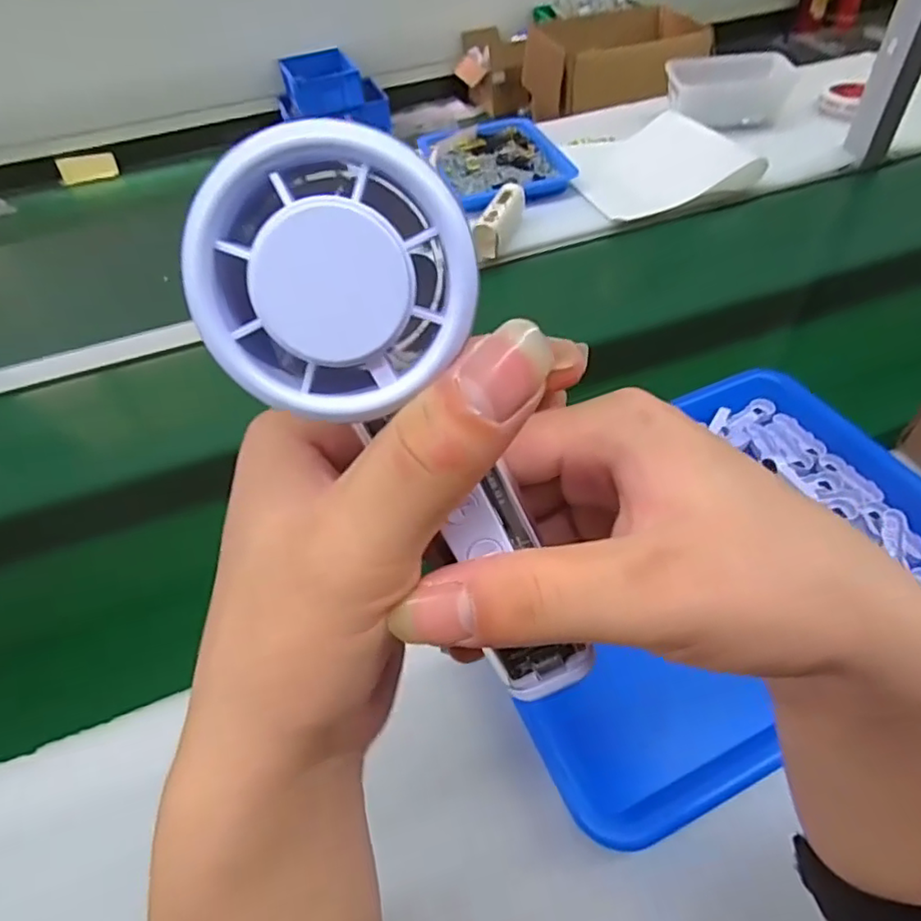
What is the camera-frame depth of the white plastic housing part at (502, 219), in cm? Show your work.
Edges: (522, 188), (476, 254)
Actual span parallel to the image plane ~ 9.7 cm
Span in pixels = sqrt((522 - 476)**2 + (254 - 188)**2) = 80 px
Focal length ~ 610 px
Distance = focal length * actual span / span in pixels = 610 * 9.7 / 80 = 74.0 cm
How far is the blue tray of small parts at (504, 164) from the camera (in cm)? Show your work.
Edges: (418, 139), (577, 175)
Actual span parallel to the image plane ~ 22.9 cm
Span in pixels = sqrt((577 - 418)**2 + (175 - 139)**2) = 163 px
Distance = focal length * actual span / span in pixels = 610 * 22.9 / 163 = 85.7 cm
